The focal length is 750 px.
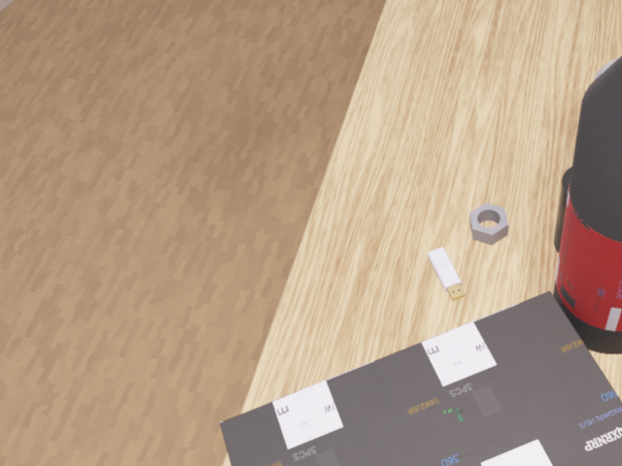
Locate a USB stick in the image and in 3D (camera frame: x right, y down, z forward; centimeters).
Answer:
[446,273], at (12.0, 3.6, 65.9)

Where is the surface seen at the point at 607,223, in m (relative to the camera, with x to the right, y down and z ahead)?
(0.189, -0.006, 0.471)

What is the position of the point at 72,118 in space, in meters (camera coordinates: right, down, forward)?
(-0.699, -0.335, 2.206)

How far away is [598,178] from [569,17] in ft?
1.488

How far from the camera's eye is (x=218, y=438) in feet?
5.039

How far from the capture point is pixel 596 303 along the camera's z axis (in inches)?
21.48

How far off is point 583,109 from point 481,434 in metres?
0.234

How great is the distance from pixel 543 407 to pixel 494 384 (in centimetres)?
3.8

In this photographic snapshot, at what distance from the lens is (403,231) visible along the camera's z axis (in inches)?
27.75

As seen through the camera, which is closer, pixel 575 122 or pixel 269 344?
pixel 269 344

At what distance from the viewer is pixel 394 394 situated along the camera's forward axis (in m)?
0.553

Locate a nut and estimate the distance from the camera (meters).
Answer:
(491, 216), 0.687 meters

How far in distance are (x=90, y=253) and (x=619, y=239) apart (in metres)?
1.601

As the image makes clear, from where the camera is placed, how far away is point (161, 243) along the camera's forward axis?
1.867 meters

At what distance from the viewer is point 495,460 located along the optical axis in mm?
511

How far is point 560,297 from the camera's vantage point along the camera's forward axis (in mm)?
590

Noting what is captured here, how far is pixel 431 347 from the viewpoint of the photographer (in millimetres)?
569
